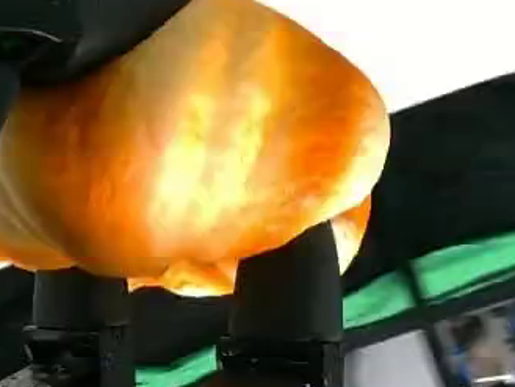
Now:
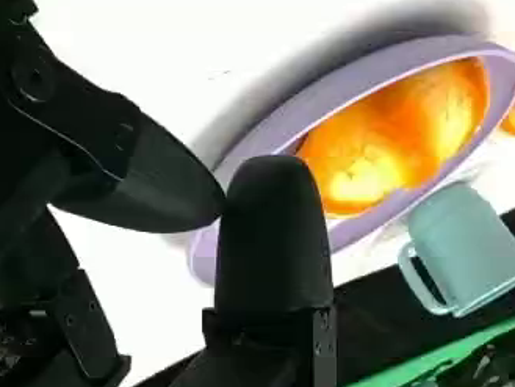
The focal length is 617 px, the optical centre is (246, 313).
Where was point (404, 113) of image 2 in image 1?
out of view
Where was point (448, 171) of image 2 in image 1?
out of view
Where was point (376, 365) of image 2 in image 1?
out of view
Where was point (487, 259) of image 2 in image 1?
out of view
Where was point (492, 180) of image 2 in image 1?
out of view
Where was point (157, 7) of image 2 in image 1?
out of view
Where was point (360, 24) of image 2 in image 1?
out of view
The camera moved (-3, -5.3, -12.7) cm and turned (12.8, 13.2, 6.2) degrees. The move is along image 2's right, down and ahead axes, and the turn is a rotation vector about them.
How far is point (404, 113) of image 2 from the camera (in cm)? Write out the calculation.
Same point in image 1: out of view, so can't triangulate
Depth by eye ≈ 25.6 cm
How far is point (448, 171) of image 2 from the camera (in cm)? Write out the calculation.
Same point in image 1: out of view, so can't triangulate
Depth by eye ≈ 38.4 cm
